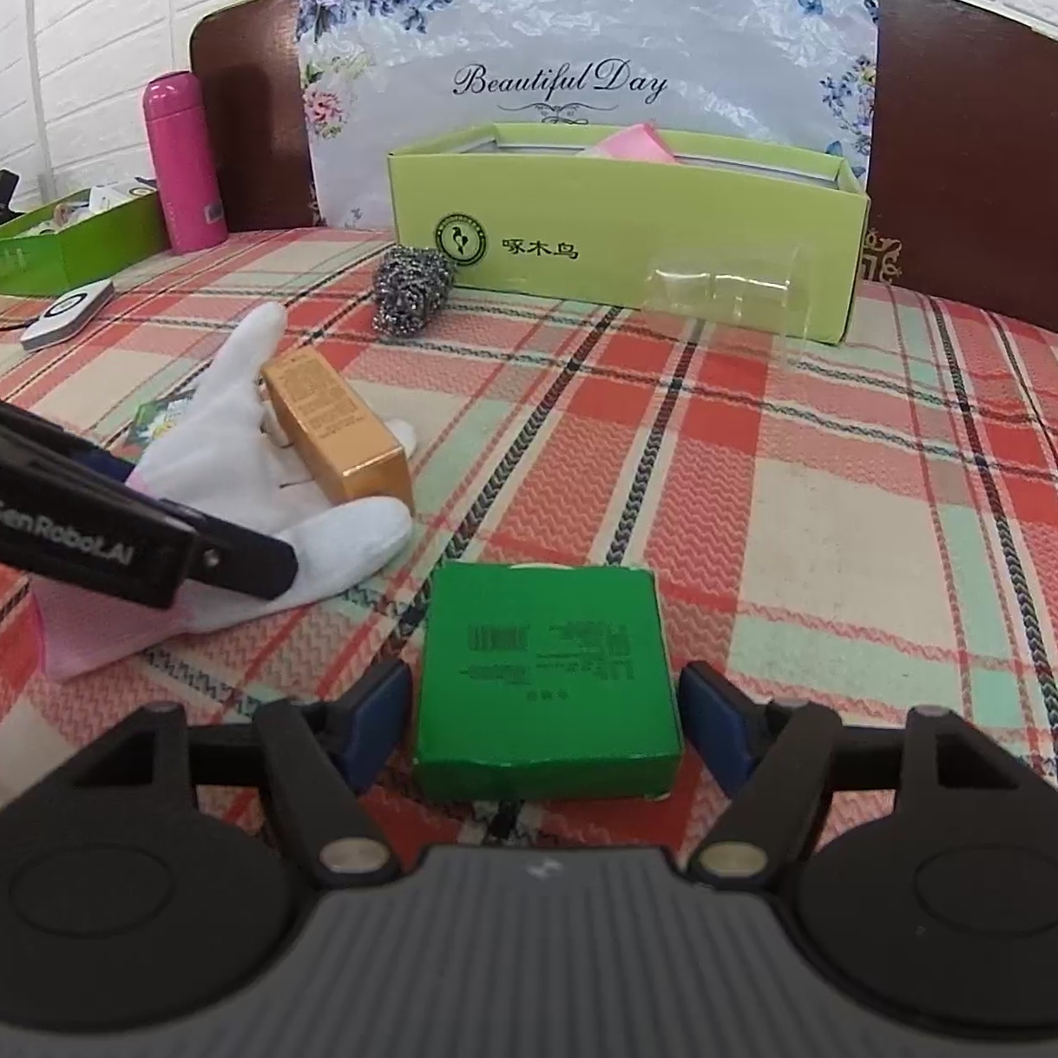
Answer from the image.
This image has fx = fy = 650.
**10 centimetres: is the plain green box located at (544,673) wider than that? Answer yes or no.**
No

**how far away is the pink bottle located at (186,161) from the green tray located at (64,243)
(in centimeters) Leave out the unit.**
15

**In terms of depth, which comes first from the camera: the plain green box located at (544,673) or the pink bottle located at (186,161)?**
plain green box

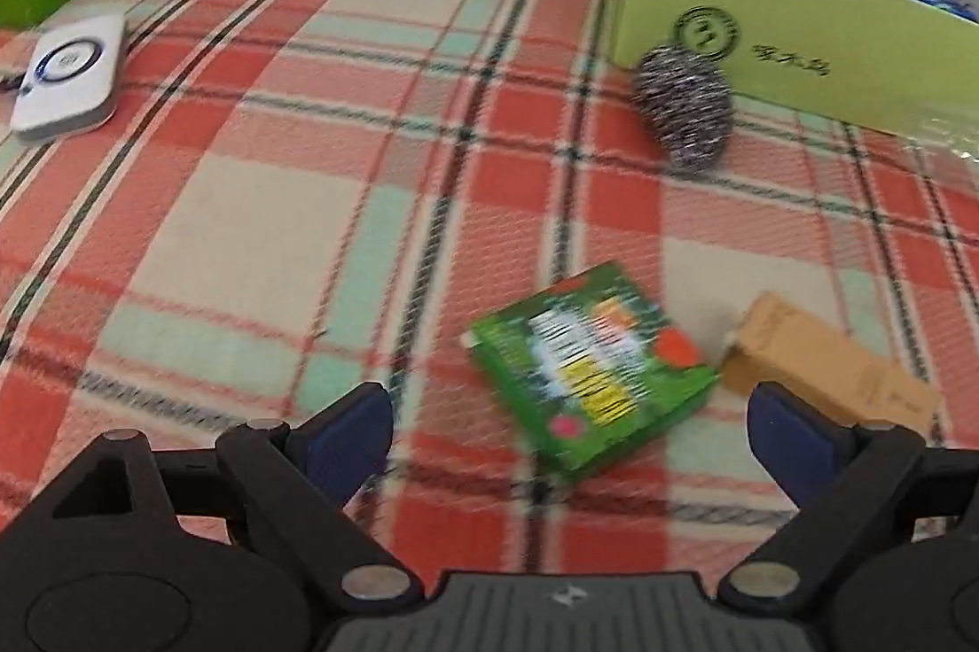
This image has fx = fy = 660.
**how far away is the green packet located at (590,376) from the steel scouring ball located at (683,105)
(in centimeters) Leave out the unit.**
14

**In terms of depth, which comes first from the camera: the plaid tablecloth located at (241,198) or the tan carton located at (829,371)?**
tan carton

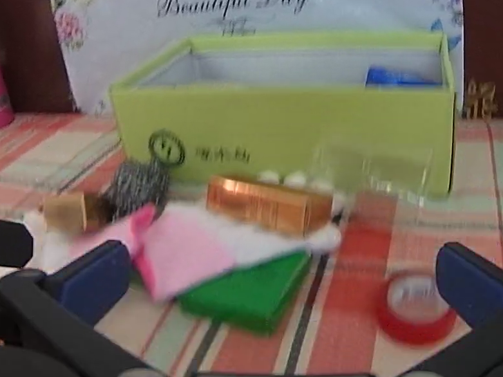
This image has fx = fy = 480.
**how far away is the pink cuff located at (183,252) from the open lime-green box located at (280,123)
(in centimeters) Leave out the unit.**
12

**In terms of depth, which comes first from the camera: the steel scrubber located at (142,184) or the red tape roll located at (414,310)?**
red tape roll

